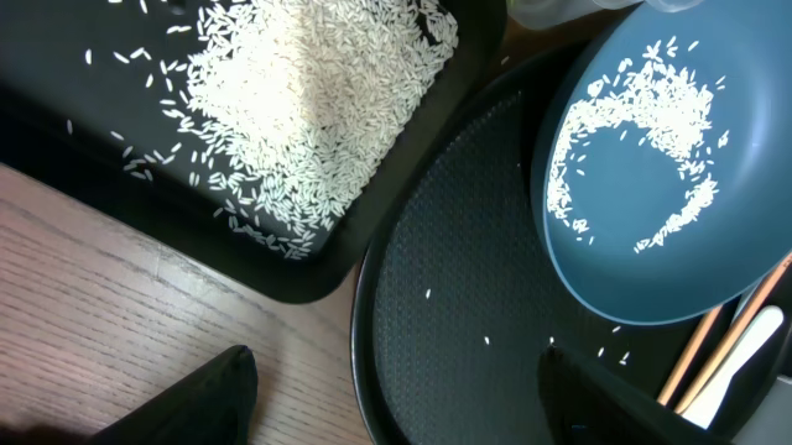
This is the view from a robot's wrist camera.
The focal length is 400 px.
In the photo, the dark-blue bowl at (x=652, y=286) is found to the right of the gripper.
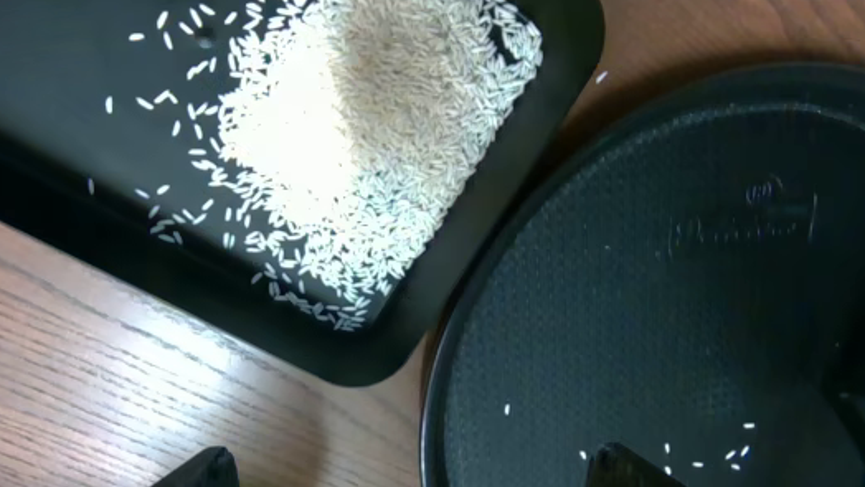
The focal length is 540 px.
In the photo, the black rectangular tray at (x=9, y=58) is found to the left of the gripper.
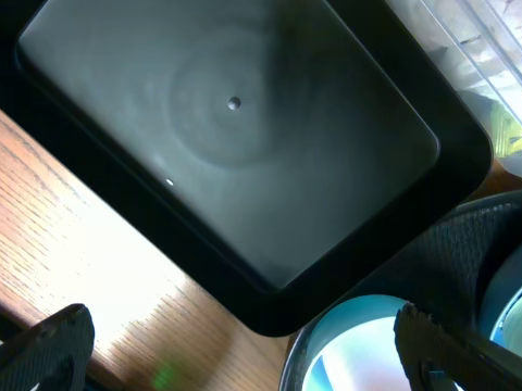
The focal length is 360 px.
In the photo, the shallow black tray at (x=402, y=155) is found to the right of the gripper.
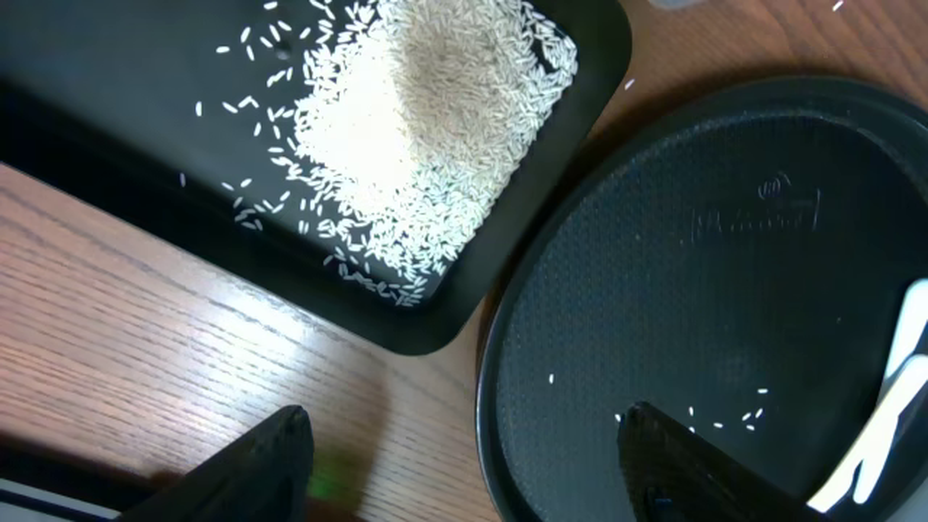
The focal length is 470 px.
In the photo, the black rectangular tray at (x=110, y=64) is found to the left of the gripper.
